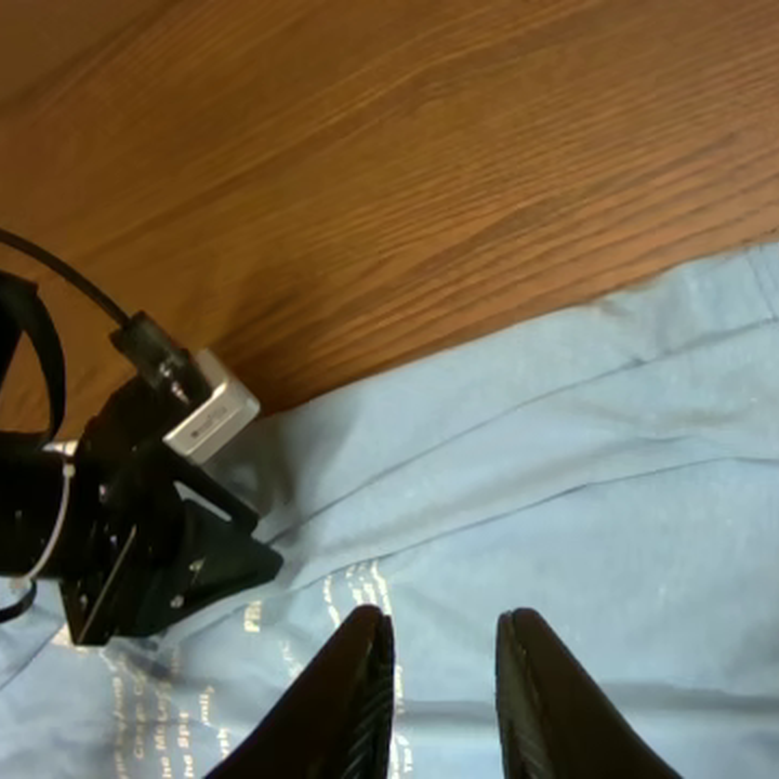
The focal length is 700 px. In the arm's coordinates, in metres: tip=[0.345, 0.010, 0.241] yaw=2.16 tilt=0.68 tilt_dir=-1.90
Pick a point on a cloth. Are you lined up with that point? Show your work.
Cloth: at (604, 468)
Going straight down, the gripper lands at: (683, 511)
Gap right in the picture ≈ -0.035 m
Gap up in the picture ≈ 0.019 m
Picture right, in the arm's axes = (cos(yaw), sin(yaw)) = (cos(2.16), sin(2.16)) = (-0.556, 0.831)
Picture up, in the arm's axes = (-sin(yaw), cos(yaw)) = (-0.831, -0.556)
Move = gap right × picture right + gap up × picture up = -0.035 × (-0.556, 0.831) + 0.019 × (-0.831, -0.556) = (0.004, -0.040) m
New position = tip + move = (0.345, 0.010) + (0.004, -0.040) = (0.349, -0.030) m
Length of the move = √(0.004² + (-0.040)²) = 0.040 m
Lined up (within 0.02 m)? 0.040 ≥ 0.02, so no
